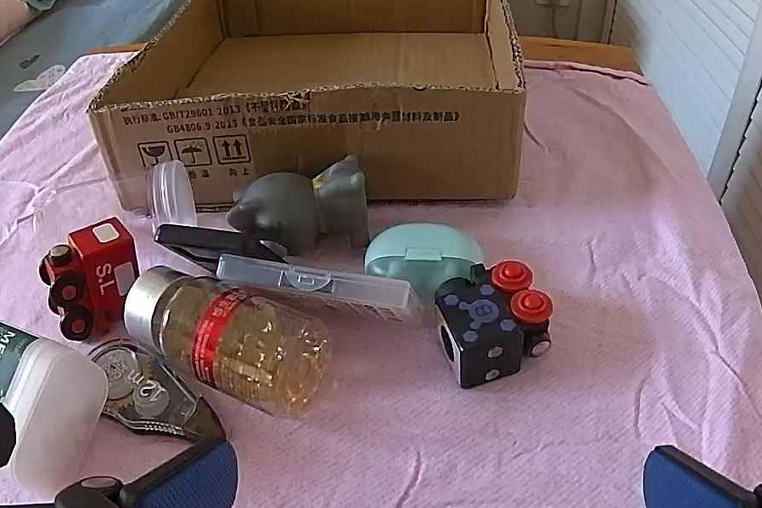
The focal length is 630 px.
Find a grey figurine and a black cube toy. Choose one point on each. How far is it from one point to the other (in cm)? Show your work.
Grey figurine: pixel (286, 210), depth ≈ 30.9 cm
Black cube toy: pixel (494, 320), depth ≈ 27.4 cm
Difference across the image ≈ 11.5 cm
Depth difference = 30.9 - 27.4 = 3.5 cm
Straight-line distance = √(difference across the image² + depth difference²) = √(11.5² + 3.5²) = 12.0 cm
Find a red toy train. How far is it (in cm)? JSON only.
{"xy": [88, 274], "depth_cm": 27.0}
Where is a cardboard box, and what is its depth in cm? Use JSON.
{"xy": [395, 68], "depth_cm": 47.2}
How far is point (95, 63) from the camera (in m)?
0.53
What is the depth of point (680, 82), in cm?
94.8
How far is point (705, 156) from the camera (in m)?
0.87
